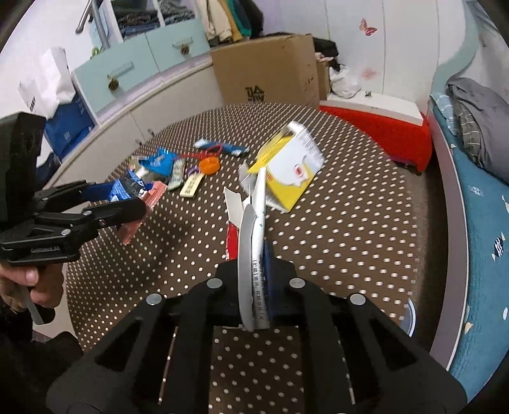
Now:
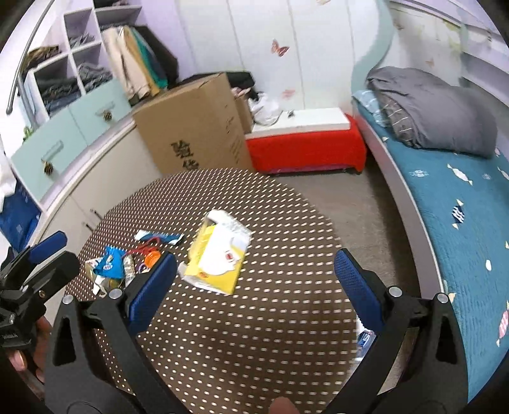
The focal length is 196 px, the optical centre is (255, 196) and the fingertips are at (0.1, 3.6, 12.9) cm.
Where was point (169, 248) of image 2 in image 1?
[230, 159]
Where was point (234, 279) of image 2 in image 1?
[296, 197]
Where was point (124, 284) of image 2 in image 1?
[167, 185]
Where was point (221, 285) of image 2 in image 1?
[282, 196]
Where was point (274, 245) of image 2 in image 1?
[345, 177]
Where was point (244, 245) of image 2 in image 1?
[315, 168]
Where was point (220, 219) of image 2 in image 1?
[299, 133]
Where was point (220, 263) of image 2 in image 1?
[287, 174]
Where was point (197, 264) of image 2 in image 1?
[265, 164]
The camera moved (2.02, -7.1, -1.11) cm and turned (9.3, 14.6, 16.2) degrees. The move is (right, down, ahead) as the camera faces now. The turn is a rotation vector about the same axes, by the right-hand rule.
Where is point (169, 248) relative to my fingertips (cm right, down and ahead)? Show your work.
In image 1: (230, 159)
Lens distortion: too large to triangulate
Estimated depth: about 28.6 cm
Right of the camera: about -13.7 cm
Down from the camera: about 8.3 cm
From the fingertips = (right, down, depth) - fingertips = (-13.7, 8.3, 28.6) - (0.1, 3.6, 12.9) = (-13.8, 4.7, 15.7) cm
Would closing now pinch that exact spot? no
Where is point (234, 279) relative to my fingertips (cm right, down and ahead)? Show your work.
In image 1: (296, 197)
Lens distortion: too large to triangulate
Estimated depth: about 22.2 cm
Right of the camera: about -2.5 cm
Down from the camera: about 10.0 cm
From the fingertips = (right, down, depth) - fingertips = (-2.5, 10.0, 22.2) - (0.1, 3.6, 12.9) = (-2.6, 6.4, 9.3) cm
Would closing now pinch that exact spot? no
